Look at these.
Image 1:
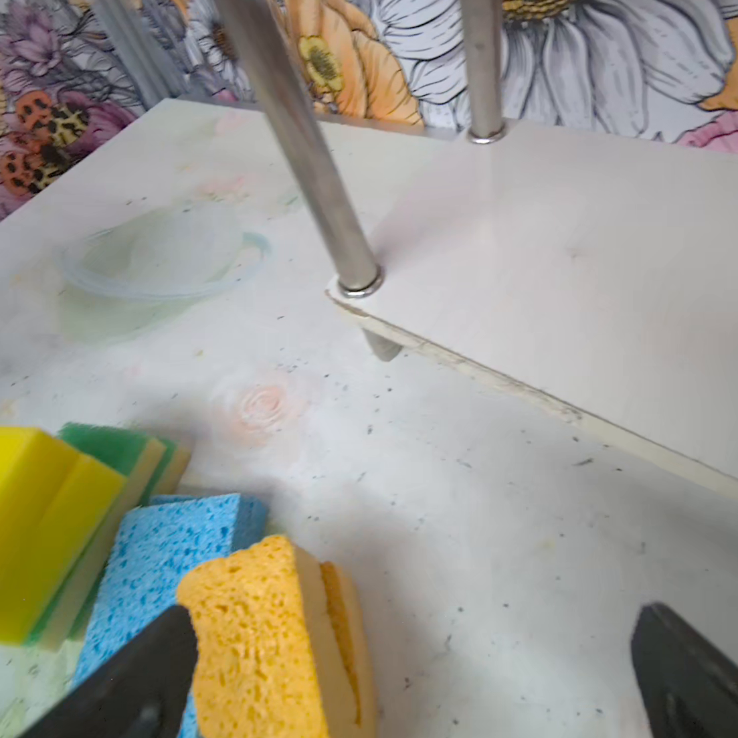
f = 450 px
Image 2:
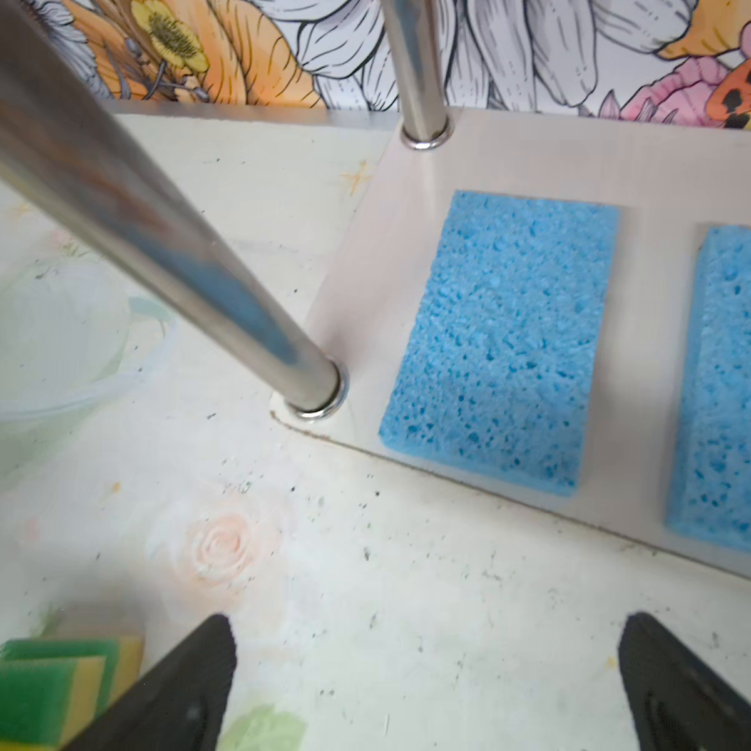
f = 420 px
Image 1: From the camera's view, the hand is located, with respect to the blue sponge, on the right.
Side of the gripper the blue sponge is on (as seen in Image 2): right
